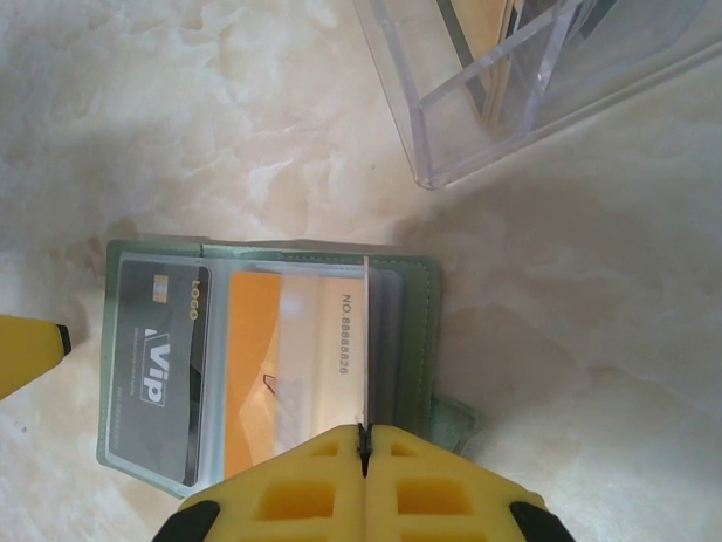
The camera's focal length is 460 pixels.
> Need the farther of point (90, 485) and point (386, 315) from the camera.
point (90, 485)
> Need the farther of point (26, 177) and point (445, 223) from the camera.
point (26, 177)
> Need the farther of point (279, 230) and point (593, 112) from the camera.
point (279, 230)
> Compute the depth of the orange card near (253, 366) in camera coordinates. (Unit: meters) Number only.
0.160
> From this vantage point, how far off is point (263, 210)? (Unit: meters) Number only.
0.176
